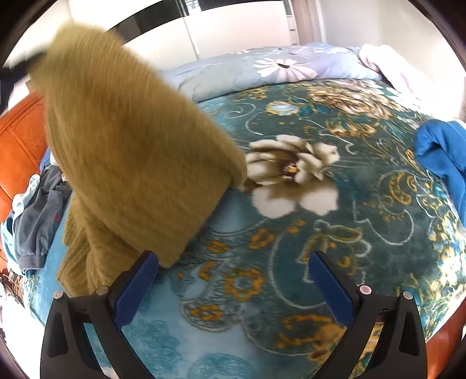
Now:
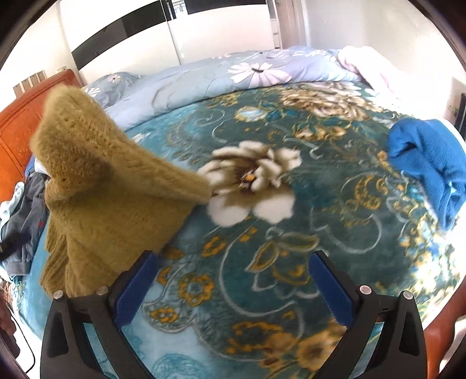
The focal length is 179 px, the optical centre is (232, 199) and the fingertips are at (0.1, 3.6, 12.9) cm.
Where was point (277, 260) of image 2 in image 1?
[326, 251]
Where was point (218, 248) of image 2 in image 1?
[266, 240]
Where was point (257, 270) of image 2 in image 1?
[307, 262]
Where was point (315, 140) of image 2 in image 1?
[349, 137]
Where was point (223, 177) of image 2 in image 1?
[265, 169]
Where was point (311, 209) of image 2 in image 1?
[353, 202]
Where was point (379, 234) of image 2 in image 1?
[412, 228]
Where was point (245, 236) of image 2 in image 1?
[293, 228]
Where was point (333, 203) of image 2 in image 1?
[372, 197]
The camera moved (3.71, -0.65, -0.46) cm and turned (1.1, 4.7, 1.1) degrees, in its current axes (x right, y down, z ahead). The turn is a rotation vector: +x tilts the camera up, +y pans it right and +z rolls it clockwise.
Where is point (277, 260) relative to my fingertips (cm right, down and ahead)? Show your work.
Match in image 1: (326, 251)
Lens distortion: too large to triangulate
Estimated depth ≈ 16.7 cm
Right of the camera ≈ 4.5 cm
Down from the camera ≈ 6.0 cm
From the fingertips = (right, down, depth) − fingertips = (4.5, 6.0, 16.7) − (0.1, 3.6, 12.9) = (4.4, 2.4, 3.8) cm
Would closing now pinch that exact spot? no
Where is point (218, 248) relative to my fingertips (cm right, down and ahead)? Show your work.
Match in image 1: (266, 240)
Lens distortion: small
Corrected for the turn = (266, 240) rotated by (-1.1, -4.7, -1.1) degrees = (252, 243)
Shift in x = 252 − 218 = 34 px
Pixels from centre = 252 − 232 = 20 px
Depth = (focal length × move right − pixels from centre × move ahead) ÷ shift = (179 × 3.71 − 20 × (-0.46)) ÷ 34 = (664.09 − (-9.2)) ÷ 34 = 673.29 ÷ 34 = 19.8 cm
Right of the camera = (x − centre x) × depth ÷ focal length = (218 − 232) × 19.8 ÷ 179 = -1.5 cm
Down from the camera = (y − centre y) × depth ÷ focal length = (248 − 199) × 19.8 ÷ 179 = 5.4 cm
From the fingertips = (right, down, depth) − fingertips = (-1.5, 5.4, 19.8) − (0.1, 3.6, 12.9) = (-1.6, 1.8, 6.9) cm
Would closing now pinch that exact spot? no
